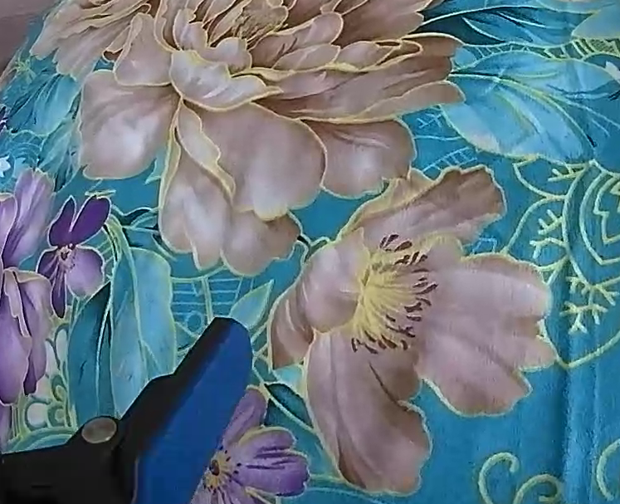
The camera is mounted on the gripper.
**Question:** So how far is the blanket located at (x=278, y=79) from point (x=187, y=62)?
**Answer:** approximately 8 centimetres

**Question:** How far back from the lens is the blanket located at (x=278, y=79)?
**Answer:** approximately 27 centimetres

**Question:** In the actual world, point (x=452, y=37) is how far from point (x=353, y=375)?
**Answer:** approximately 17 centimetres

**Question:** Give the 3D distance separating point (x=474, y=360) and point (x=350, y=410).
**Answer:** approximately 5 centimetres

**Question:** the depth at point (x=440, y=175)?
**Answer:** approximately 21 centimetres

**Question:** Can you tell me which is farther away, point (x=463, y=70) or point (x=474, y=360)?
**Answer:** point (x=463, y=70)

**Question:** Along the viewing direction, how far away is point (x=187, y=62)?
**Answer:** approximately 31 centimetres

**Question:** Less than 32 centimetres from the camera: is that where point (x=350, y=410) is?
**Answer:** yes

